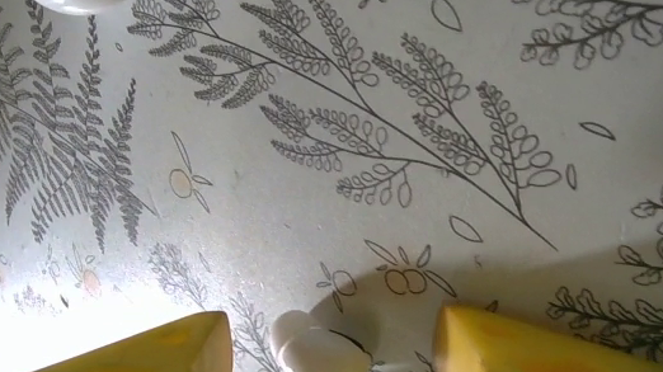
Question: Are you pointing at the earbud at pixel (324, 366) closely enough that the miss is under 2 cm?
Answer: yes

